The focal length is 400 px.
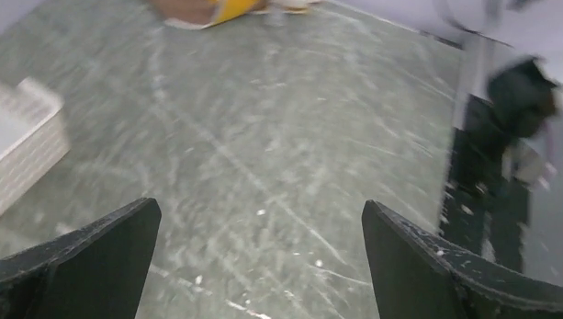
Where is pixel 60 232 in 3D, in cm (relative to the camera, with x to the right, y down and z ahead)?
(-25.3, 8.3, 44.4)

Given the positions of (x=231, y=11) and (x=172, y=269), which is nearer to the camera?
(x=172, y=269)

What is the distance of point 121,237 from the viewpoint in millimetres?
117

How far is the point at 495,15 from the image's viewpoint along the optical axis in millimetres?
754

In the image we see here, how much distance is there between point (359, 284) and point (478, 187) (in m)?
0.24

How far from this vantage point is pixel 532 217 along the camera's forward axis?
1.836ft

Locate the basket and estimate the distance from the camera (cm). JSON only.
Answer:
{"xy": [24, 94], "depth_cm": 45.9}

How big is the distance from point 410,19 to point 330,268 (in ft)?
1.88

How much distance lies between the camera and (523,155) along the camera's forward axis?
608 millimetres

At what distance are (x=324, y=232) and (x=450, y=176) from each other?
8.62 inches

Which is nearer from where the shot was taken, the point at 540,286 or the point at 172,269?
the point at 540,286

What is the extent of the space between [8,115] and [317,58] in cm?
46.6

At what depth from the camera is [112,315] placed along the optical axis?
0.11 metres

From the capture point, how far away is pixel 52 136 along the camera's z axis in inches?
17.84

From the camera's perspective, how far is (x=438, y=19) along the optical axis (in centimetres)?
79.4

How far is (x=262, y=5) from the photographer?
0.72 metres

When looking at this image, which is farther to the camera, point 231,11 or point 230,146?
point 231,11

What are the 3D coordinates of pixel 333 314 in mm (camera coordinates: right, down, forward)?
(59, 175, 445)
